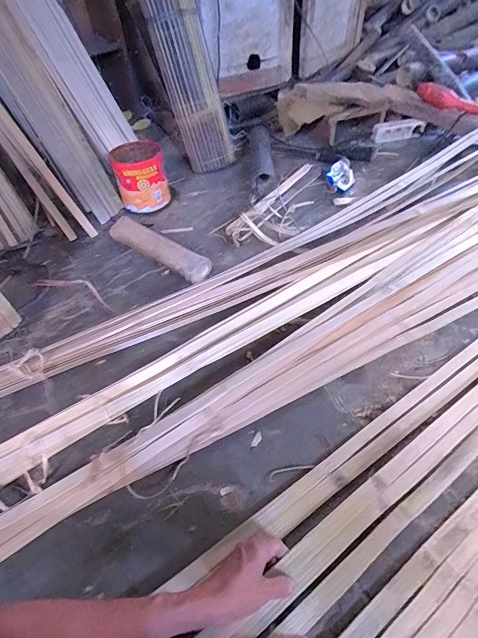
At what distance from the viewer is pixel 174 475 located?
0.585 m

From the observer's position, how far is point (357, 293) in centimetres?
80.8

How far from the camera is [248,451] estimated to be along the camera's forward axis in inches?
24.02

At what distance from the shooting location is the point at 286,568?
0.478 metres

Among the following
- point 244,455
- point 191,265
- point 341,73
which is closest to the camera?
point 244,455

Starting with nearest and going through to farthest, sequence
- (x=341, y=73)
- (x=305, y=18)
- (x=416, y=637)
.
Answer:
(x=416, y=637) < (x=305, y=18) < (x=341, y=73)

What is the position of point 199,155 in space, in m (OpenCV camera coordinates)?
(-0.131, -0.538, 1.185)

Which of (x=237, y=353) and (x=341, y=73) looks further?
(x=341, y=73)

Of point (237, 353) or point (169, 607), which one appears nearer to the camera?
point (169, 607)

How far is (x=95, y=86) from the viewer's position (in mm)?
1084

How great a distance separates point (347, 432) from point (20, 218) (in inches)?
45.66

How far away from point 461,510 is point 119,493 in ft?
1.707

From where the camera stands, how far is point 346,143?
127.5 centimetres

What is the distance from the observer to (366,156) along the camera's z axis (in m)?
1.246

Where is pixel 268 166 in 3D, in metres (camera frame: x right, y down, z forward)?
(0.096, -0.494, 1.166)

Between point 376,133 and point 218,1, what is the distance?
69.2cm

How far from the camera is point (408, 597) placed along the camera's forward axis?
0.466 meters

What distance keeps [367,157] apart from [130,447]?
1187 millimetres

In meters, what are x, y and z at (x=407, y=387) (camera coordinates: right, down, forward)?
(0.321, 0.129, 0.682)

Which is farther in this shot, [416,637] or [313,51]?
[313,51]

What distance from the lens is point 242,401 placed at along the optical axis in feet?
2.124

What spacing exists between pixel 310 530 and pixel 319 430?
16.3cm

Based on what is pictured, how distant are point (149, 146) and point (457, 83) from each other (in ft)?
4.036
